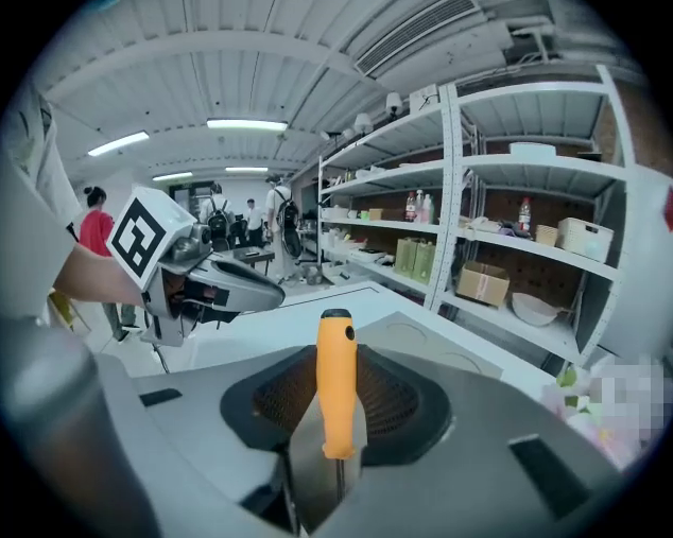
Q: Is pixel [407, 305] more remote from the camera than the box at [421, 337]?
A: Yes.
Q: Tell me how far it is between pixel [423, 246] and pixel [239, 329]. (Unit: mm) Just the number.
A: 1144
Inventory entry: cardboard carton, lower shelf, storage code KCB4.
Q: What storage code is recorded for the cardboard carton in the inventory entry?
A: The storage code recorded for the cardboard carton is KCB4.
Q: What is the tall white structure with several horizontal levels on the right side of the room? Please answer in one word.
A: Shelving
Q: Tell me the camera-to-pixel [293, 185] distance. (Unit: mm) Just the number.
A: 5533
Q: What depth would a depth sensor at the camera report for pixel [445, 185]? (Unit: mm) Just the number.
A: 804
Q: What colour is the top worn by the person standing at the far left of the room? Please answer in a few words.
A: Bright red
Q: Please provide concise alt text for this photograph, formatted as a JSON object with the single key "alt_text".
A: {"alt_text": "Fisheye view from a gripper in a workshop, with storage shelves on the right and several people in the background."}
